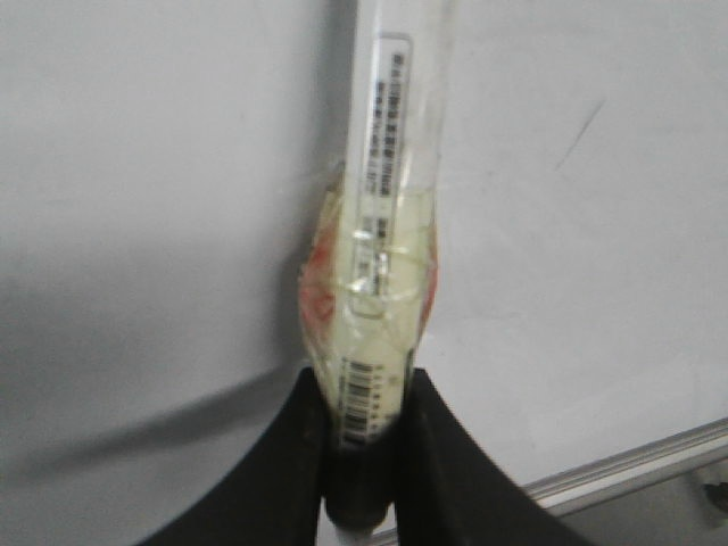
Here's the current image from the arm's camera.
Question: Nearer to camera: the surface at column 160, row 99, or the surface at column 568, row 369? Reply in plain English.
Answer: It looks like the surface at column 160, row 99 is nearer.

Question: Depth of the surface at column 365, row 381 from the viewer? No need to be exact. Reply in plain English.
Answer: The depth is 9 cm.

Question: Depth of the surface at column 454, row 365 minus depth of the surface at column 203, row 165? No need to be exact. Reply in plain English.
Answer: By about 5 cm.

Question: Please report the distance between the lens and the surface at column 29, row 323. No need to be exact. Reply in plain English.
Answer: Estimated at 11 cm.

Question: What's the depth to the surface at column 184, row 499? No need to be exact. Reply in plain English.
Answer: About 14 cm.

